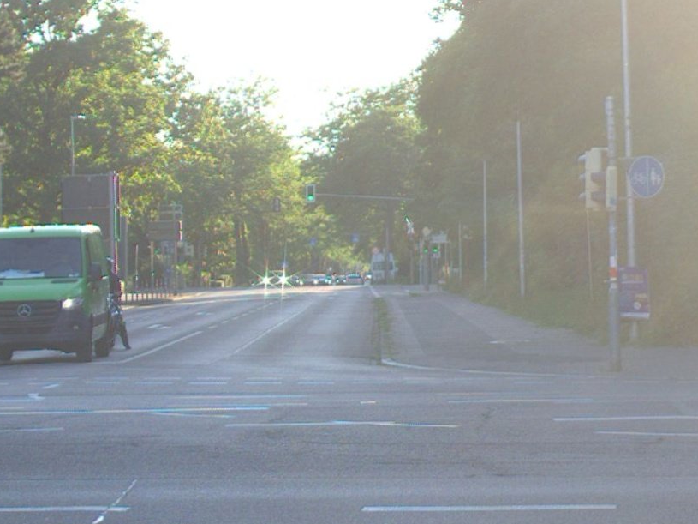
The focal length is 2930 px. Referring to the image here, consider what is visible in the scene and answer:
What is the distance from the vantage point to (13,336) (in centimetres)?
4831

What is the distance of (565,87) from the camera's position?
188 feet

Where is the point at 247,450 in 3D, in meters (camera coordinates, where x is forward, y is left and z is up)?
(23.28, 0.80, -1.48)

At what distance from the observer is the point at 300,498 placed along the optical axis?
749 inches

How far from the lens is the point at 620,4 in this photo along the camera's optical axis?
56.1m

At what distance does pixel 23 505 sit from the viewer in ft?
60.7

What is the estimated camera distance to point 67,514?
58.7ft

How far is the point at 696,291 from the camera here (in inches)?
1975

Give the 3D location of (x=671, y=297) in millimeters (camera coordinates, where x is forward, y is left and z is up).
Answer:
(49924, -5496, -600)

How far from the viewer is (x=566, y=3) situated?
52.6 m

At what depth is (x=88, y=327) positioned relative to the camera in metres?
48.3
